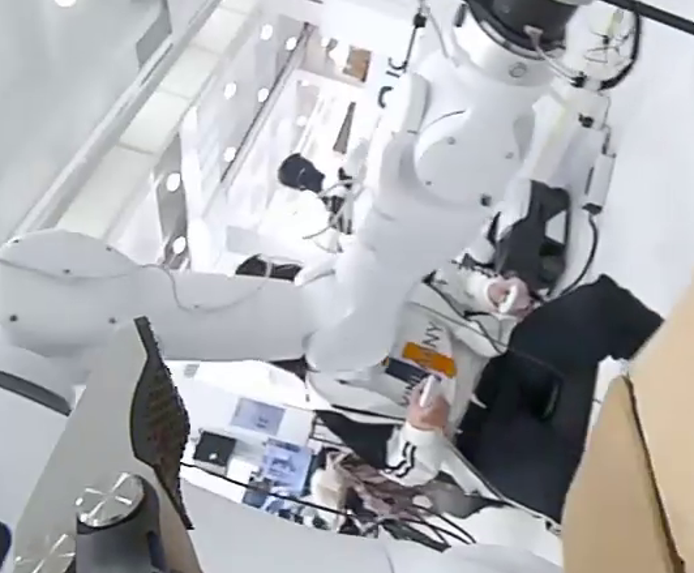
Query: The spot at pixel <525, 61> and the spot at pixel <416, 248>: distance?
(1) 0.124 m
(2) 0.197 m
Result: 2
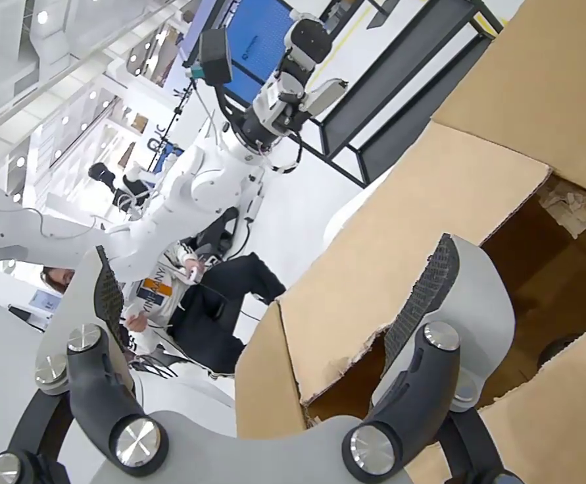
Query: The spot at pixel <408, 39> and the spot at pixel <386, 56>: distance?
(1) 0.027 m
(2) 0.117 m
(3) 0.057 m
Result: 2
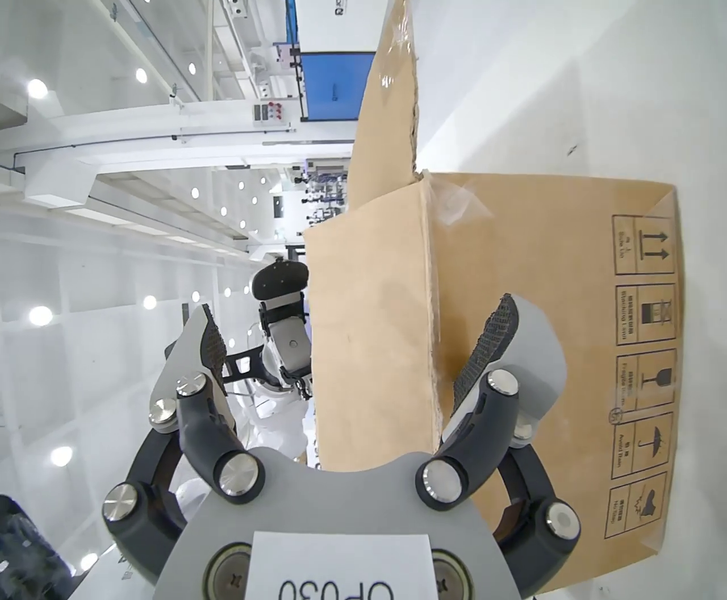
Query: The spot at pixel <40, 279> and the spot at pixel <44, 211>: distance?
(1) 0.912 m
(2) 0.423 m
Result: 1
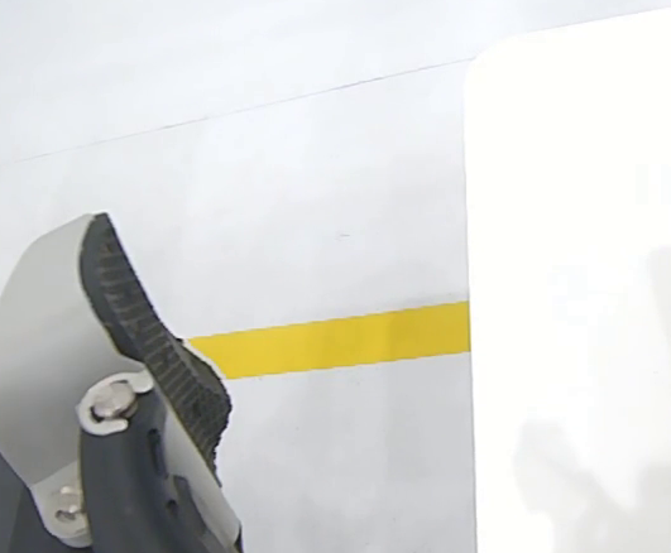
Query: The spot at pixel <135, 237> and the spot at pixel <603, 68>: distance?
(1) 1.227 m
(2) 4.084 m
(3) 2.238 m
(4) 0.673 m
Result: 1
